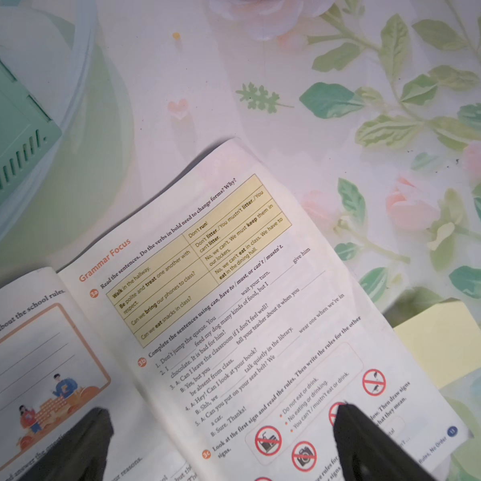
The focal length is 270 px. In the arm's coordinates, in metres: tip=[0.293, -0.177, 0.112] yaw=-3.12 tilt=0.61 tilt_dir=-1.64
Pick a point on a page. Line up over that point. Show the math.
Page: pixel (248, 334)
Spot straight below the gripper: (216, 347)
Offset right in the image ≈ 0.022 m
Offset up in the image ≈ 0.008 m
Image right, in the arm's axes = (cos(yaw), sin(yaw)) = (cos(-3.12), sin(-3.12)) = (-1.000, -0.022)
Image up, in the arm's axes = (-sin(yaw), cos(yaw)) = (0.022, -1.000)
Move = offset right × image right + offset up × image up = 0.022 × (-1.000, -0.022) + 0.008 × (0.022, -1.000) = (-0.022, -0.008) m
New position = tip + move = (0.293, -0.177) + (-0.022, -0.008) = (0.271, -0.185) m
Length of the move = √((-0.022)² + (-0.008)²) = 0.023 m
Lined up to begin with (within 0.02 m)? 0.023 ≥ 0.02, so no
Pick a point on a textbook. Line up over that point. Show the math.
Textbook: pixel (208, 326)
Spot straight below the gripper: (216, 347)
Offset right in the image ≈ -0.006 m
Offset up in the image ≈ 0.013 m
Image right, in the arm's axes = (cos(yaw), sin(yaw)) = (cos(-3.12), sin(-3.12)) = (-1.000, -0.022)
Image up, in the arm's axes = (-sin(yaw), cos(yaw)) = (0.022, -1.000)
Move = offset right × image right + offset up × image up = -0.006 × (-1.000, -0.022) + 0.013 × (0.022, -1.000) = (0.006, -0.013) m
New position = tip + move = (0.293, -0.177) + (0.006, -0.013) = (0.299, -0.190) m
Length of the move = √(0.006² + (-0.013)²) = 0.014 m
Lined up to begin with (within 0.02 m)? 0.014 < 0.02, so yes
